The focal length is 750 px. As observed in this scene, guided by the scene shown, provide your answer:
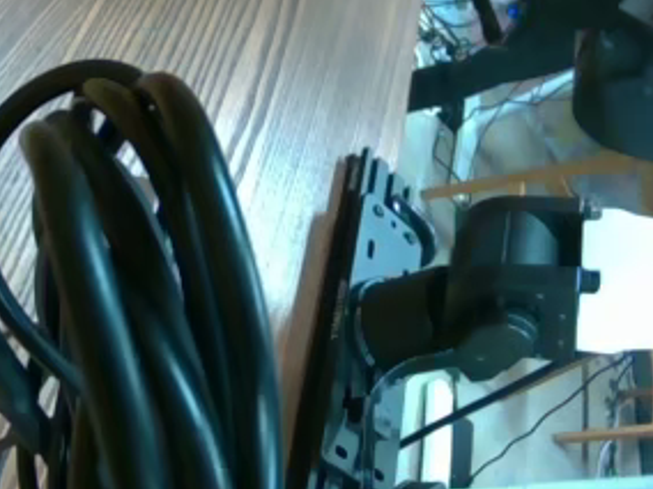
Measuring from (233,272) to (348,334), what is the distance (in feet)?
1.326

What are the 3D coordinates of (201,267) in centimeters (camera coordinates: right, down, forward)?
(-1.3, 0.2, 7.4)

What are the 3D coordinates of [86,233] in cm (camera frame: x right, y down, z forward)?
(-2.3, -0.1, 7.0)

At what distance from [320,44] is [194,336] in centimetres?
54.9

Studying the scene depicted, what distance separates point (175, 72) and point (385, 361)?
0.223m

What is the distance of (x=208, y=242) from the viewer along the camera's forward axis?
2.92 inches

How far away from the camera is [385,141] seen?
0.627m

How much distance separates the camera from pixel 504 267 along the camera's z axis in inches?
15.73

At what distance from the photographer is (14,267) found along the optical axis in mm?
341

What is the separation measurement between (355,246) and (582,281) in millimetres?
161

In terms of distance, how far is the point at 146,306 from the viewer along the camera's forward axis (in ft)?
0.228

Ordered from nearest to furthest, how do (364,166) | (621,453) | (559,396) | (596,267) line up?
1. (596,267)
2. (364,166)
3. (559,396)
4. (621,453)

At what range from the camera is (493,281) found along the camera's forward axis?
0.399 m

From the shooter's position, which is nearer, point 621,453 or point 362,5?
point 362,5

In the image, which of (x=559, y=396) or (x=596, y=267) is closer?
(x=596, y=267)

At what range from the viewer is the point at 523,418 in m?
2.316

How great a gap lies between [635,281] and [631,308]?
0.54 inches

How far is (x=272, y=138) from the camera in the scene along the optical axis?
20.37 inches

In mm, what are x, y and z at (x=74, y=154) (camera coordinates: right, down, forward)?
(-27, -10, 77)

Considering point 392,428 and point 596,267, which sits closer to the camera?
point 596,267

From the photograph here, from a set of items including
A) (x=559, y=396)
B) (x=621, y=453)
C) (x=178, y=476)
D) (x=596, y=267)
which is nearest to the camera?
(x=178, y=476)

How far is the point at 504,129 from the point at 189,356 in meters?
2.741

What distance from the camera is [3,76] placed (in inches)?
14.33
